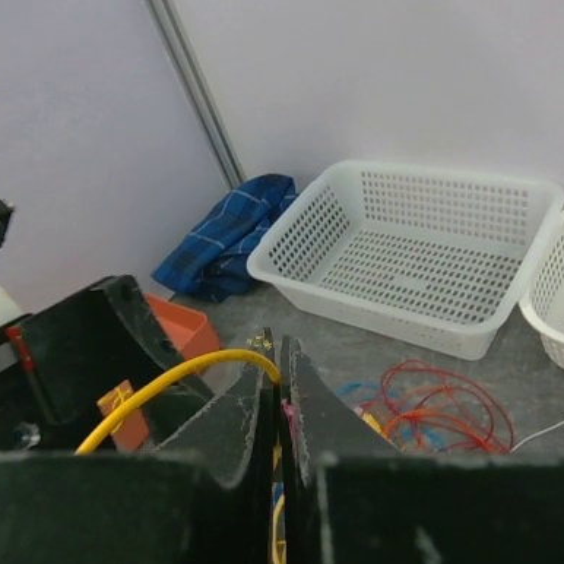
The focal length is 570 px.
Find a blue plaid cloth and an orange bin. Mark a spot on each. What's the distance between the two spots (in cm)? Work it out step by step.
Blue plaid cloth: pixel (206, 268), depth ≈ 85.3 cm
Orange bin: pixel (203, 338), depth ≈ 78.1 cm
Gap in the image plane ≈ 9.6 cm
Depth gap = 85.3 - 78.1 = 7.2 cm
Total distance = sqrt(gap in the image plane^2 + depth gap^2) = sqrt(9.6^2 + 7.2^2) = 12.0 cm
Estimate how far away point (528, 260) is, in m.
0.625
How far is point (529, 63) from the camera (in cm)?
63.5
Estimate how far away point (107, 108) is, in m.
0.859
